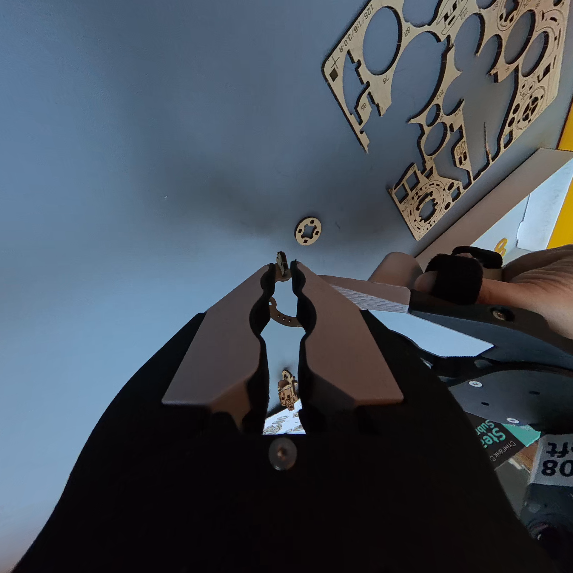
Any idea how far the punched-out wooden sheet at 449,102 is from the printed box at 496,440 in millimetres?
383
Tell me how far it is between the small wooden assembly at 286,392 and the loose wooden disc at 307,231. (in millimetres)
188
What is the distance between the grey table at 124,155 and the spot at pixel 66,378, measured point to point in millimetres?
155
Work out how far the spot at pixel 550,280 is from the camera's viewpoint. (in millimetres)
127
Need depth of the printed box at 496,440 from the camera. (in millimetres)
305
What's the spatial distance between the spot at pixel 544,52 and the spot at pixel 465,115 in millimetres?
72
